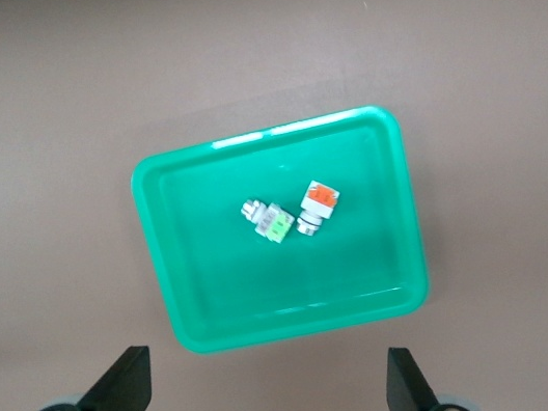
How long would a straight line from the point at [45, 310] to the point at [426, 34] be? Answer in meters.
0.622 meters.

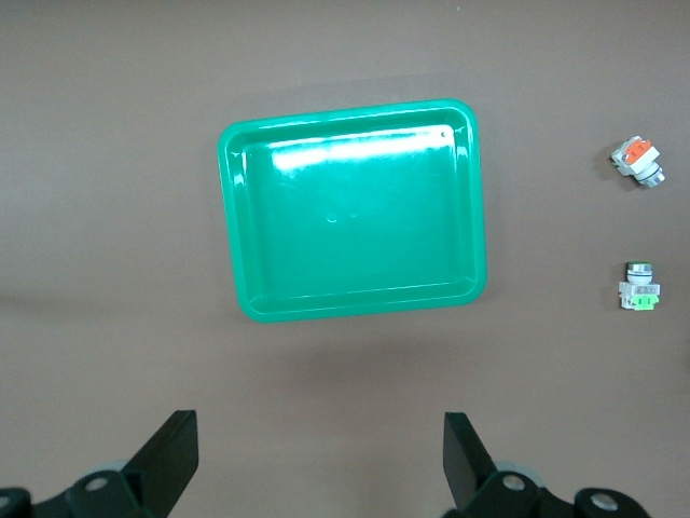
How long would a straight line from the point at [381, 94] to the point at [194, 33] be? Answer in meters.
0.257 meters.

